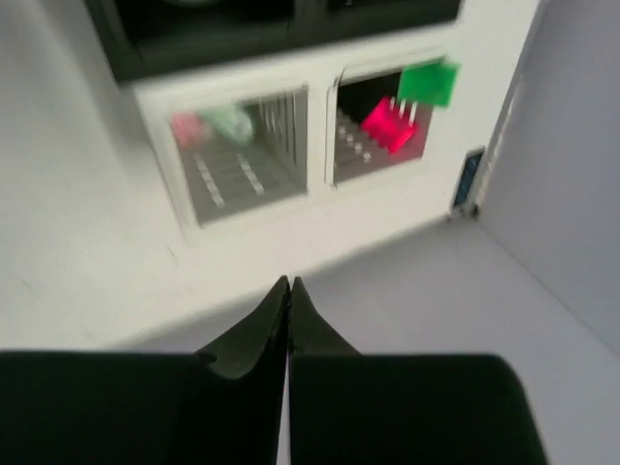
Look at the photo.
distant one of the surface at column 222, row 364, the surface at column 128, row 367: The surface at column 222, row 364
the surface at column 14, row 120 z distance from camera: 0.277 meters
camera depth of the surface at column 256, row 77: 0.196 meters
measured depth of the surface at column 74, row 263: 0.379 meters
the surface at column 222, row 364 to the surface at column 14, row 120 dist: 0.300 meters
